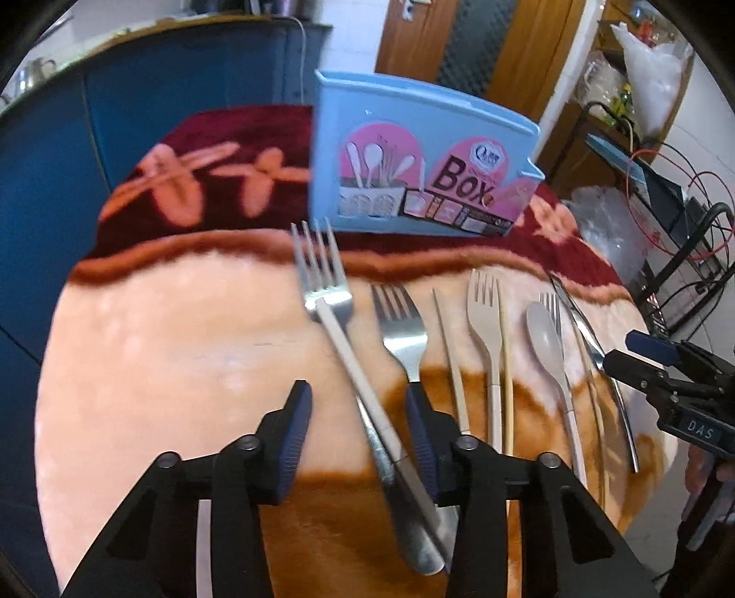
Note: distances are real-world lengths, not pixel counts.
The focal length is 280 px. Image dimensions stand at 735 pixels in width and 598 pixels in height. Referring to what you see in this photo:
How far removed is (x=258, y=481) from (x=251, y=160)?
0.270 metres

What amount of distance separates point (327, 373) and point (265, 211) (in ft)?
0.447

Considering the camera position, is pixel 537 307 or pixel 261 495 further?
pixel 537 307

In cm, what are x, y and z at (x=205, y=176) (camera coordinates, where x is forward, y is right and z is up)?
(20.9, -14.3, 12.7)

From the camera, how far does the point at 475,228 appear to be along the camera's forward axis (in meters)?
0.216

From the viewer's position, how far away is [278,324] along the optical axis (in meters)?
0.144

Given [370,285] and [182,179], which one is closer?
[370,285]

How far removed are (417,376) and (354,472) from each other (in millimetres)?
57

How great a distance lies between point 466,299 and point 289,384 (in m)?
0.119

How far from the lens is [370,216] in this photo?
0.620 ft

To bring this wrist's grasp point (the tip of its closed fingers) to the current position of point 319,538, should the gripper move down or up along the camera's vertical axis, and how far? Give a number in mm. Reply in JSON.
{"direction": "down", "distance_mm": 60}

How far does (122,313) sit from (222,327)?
0.242 ft

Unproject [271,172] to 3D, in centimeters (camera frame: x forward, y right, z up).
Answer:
(22.4, -8.1, 12.9)

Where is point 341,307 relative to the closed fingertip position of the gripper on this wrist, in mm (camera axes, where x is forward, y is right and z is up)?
(23, -10, 39)

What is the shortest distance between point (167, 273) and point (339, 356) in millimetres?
120

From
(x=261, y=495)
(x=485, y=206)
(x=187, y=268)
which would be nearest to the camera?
(x=261, y=495)

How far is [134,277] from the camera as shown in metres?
0.141

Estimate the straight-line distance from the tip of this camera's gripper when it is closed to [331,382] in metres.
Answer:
0.014

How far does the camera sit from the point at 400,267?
7.17 inches

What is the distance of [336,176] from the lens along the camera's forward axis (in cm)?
16.0

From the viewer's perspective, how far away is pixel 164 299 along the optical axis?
0.139m

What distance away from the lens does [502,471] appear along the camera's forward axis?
0.063m

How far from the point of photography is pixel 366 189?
170 mm

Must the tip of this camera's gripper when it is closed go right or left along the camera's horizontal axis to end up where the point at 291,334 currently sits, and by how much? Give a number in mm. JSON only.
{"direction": "left", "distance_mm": 35}

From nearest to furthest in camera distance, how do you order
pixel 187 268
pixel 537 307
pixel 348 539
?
pixel 348 539, pixel 187 268, pixel 537 307

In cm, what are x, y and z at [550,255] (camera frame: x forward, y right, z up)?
(23.0, 18.5, 5.9)
